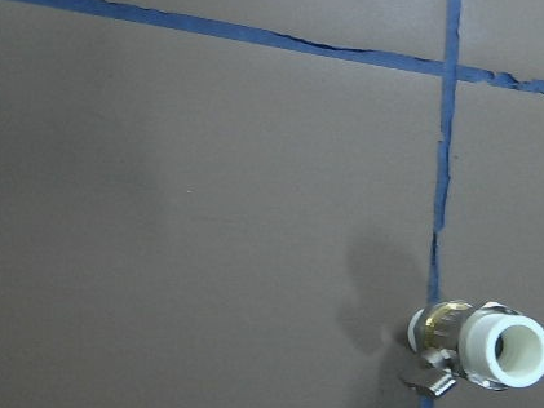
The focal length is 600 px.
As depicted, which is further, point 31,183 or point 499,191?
point 499,191

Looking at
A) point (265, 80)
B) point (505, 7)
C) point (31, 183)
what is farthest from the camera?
point (505, 7)

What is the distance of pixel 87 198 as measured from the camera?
341 mm

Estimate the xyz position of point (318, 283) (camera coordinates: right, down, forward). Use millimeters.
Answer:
(28, 47, 355)

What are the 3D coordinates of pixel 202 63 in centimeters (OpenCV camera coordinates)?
(-4.1, -8.3, 36.0)

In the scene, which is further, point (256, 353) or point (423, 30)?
point (423, 30)

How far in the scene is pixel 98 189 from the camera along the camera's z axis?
0.342 meters

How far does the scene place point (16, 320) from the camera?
32.7 cm

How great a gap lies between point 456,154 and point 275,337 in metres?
0.162

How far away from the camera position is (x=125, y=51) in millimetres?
354

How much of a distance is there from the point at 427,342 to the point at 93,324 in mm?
183

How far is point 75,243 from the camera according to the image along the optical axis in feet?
1.105

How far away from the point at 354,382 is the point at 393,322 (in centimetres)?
4.3

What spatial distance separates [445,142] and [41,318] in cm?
25.9

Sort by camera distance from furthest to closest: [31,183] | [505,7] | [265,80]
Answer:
[505,7], [265,80], [31,183]

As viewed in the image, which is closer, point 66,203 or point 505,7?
point 66,203

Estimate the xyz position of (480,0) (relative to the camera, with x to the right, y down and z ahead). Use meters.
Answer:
(0.137, -0.134, 0.394)

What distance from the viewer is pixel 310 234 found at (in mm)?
358

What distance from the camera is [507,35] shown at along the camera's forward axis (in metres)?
0.394

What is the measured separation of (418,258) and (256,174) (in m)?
0.112

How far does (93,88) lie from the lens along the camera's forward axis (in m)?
0.349

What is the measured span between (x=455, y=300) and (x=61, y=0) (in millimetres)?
293

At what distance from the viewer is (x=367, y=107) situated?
37.3 cm
